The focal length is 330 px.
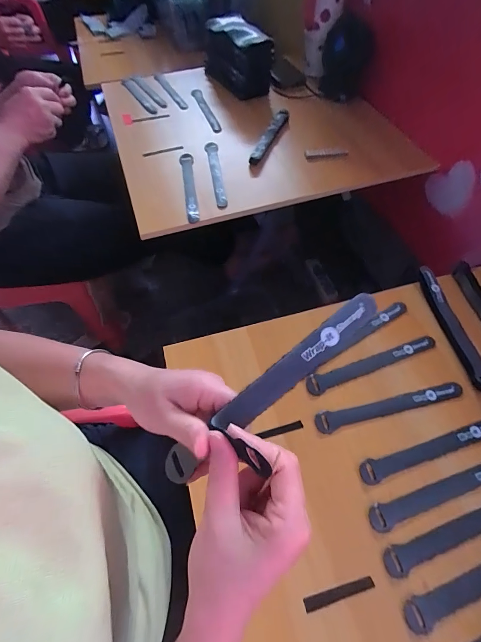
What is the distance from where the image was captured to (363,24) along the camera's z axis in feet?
2.727

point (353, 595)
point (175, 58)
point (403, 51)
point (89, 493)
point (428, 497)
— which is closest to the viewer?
point (89, 493)

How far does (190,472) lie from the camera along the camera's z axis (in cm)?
24.2

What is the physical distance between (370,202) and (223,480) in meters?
0.960

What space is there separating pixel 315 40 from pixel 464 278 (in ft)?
2.571

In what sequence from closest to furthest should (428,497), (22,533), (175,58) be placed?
(22,533) < (428,497) < (175,58)

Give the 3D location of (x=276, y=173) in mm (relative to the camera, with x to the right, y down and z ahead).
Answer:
(75, -305, 674)

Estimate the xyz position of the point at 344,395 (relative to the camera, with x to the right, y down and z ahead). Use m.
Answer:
(0.136, 0.097, 0.424)

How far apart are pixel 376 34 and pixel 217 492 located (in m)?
1.131

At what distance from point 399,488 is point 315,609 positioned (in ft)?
0.488

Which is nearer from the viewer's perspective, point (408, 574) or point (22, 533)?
point (22, 533)

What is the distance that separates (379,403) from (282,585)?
23.0 cm

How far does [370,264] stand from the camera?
110.3cm

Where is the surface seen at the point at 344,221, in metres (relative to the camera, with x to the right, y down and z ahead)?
(0.324, -0.310, 1.015)

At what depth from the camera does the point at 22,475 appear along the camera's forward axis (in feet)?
0.673

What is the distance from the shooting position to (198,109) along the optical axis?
81.3cm

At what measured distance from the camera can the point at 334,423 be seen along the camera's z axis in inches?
15.82

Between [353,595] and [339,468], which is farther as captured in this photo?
[339,468]

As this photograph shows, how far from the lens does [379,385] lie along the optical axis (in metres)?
0.431

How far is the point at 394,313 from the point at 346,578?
341mm

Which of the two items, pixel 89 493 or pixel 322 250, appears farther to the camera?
pixel 322 250

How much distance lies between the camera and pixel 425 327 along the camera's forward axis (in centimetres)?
47.9

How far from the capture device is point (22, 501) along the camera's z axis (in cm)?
20.1
